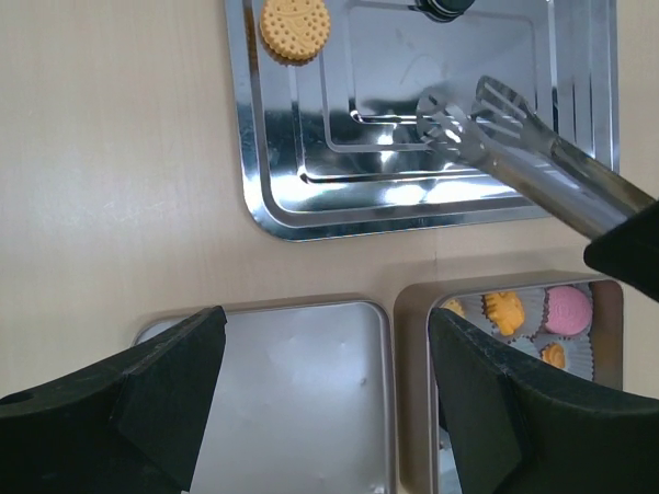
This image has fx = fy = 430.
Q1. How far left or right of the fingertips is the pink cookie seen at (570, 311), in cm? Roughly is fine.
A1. right: 21

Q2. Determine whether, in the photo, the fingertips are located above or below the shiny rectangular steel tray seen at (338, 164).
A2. Below

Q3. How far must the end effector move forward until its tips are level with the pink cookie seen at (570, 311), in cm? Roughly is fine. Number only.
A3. 12

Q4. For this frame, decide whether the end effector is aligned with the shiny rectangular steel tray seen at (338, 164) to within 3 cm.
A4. No

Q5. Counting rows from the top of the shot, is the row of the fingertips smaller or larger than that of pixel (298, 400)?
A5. Smaller

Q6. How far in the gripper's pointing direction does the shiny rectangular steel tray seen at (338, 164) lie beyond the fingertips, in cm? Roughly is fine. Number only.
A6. 18

